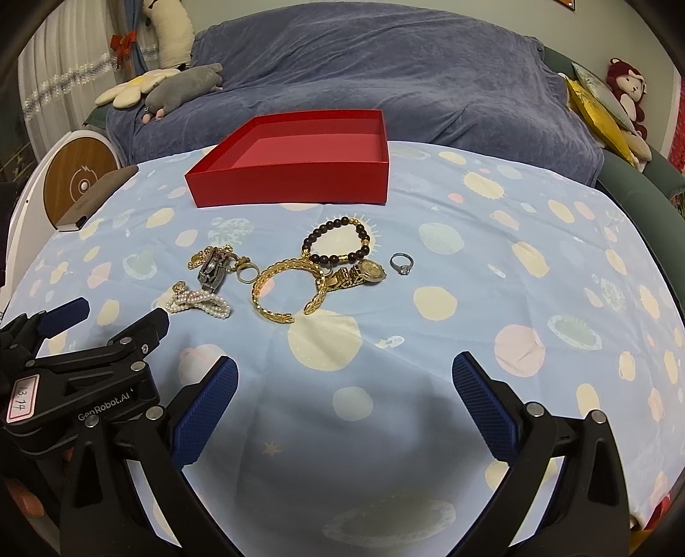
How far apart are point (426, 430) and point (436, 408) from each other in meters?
0.016

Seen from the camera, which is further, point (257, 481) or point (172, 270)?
point (172, 270)

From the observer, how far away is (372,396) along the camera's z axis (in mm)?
151

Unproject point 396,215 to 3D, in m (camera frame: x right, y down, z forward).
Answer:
(0.057, -0.066, 0.269)

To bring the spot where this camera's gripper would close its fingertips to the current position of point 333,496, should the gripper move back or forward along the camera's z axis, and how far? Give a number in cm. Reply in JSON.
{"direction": "back", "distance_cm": 1.9}

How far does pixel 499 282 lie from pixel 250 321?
21.2cm

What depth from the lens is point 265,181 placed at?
268 mm

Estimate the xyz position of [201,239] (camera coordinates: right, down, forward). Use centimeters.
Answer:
(-15.3, -4.2, 25.4)

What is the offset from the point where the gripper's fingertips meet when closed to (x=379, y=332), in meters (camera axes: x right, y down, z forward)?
(0.025, 0.001, 0.051)

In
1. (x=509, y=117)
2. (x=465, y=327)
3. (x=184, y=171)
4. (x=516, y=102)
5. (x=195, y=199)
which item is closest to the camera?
(x=465, y=327)

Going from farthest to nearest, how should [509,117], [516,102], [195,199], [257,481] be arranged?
1. [516,102]
2. [509,117]
3. [195,199]
4. [257,481]

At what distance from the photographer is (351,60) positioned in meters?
0.884

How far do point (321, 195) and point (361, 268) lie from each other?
0.114 m

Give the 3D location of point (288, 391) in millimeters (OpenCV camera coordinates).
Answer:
(-34, 71, 154)

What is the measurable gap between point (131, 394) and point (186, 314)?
4.90 inches

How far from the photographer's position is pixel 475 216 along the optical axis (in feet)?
0.879

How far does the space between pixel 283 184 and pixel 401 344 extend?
204 millimetres

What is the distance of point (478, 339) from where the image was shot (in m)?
0.173

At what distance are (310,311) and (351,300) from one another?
0.106 ft

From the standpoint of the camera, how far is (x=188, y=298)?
189 millimetres

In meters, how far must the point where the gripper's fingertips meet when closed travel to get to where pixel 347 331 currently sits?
0.051

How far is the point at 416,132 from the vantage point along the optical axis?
2.421 feet

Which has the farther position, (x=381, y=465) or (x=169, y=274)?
(x=169, y=274)

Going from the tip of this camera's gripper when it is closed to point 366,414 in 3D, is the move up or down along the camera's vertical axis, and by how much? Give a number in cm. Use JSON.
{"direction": "down", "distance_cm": 4.5}

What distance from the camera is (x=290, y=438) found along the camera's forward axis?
0.439 ft

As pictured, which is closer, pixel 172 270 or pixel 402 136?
pixel 172 270

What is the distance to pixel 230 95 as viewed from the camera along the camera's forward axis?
33.49 inches
